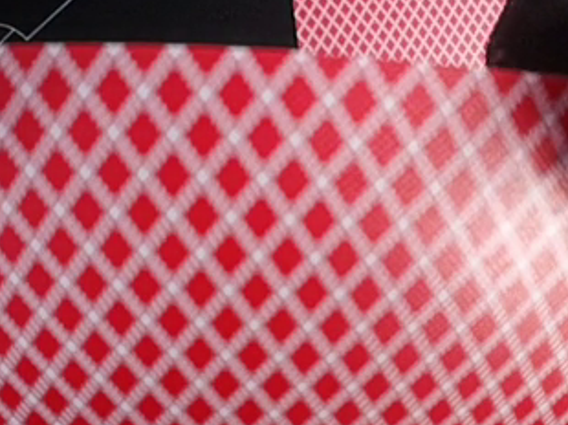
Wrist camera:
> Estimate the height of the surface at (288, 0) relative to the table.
0 mm
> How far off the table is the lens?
171 mm
